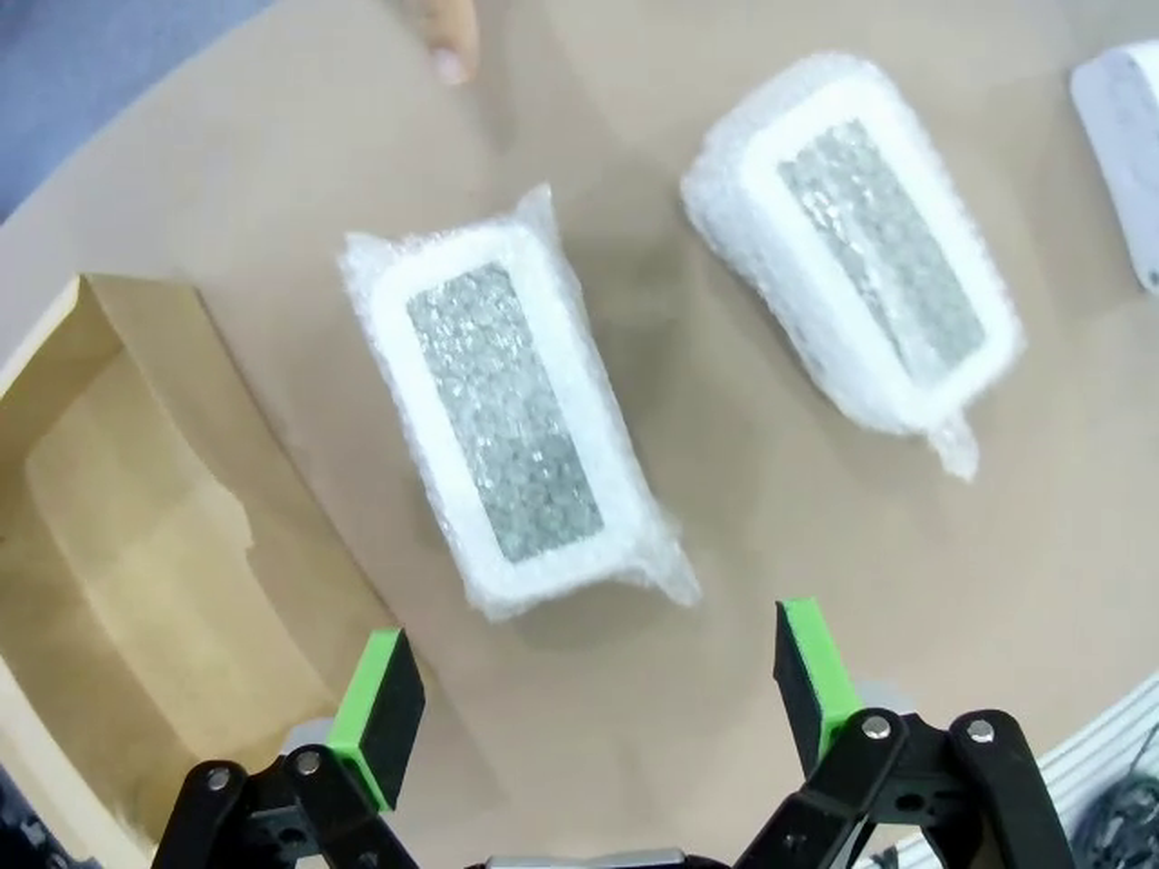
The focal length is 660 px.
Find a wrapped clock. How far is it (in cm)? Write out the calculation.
Location: (509, 435)
Opposite edges: (445, 233), (579, 585)
Size in pixels = √((579 - 445)² + (585 - 233)²) = 377 px
True size ≈ 14.4 cm
Depth = focal length × true size / size in pixels = 660 × 14.4 / 377 = 25.2 cm
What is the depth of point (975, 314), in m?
0.23
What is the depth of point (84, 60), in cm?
111.9
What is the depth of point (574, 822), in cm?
32.9
